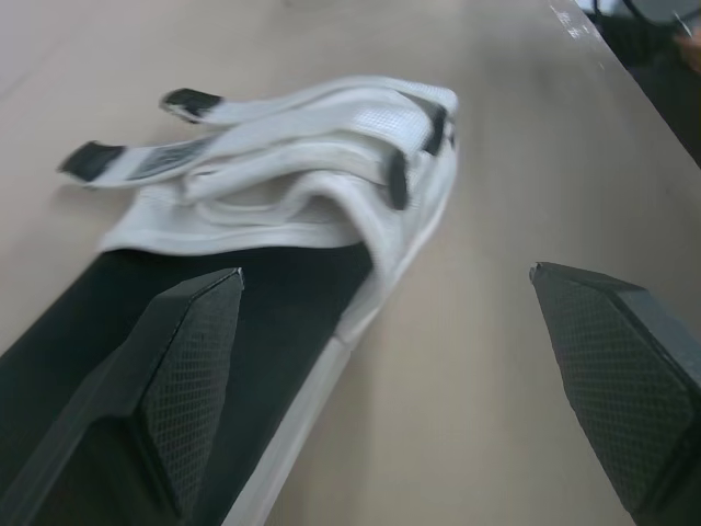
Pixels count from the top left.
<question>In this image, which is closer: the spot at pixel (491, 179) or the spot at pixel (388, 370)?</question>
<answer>the spot at pixel (388, 370)</answer>
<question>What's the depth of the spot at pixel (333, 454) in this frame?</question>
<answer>0.141 metres</answer>
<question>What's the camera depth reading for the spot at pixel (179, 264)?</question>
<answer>0.176 metres</answer>
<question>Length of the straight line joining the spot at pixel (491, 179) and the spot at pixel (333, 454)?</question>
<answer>0.161 metres</answer>
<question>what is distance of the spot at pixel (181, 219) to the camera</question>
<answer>0.175 metres</answer>
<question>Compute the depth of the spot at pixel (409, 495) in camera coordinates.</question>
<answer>0.134 metres</answer>
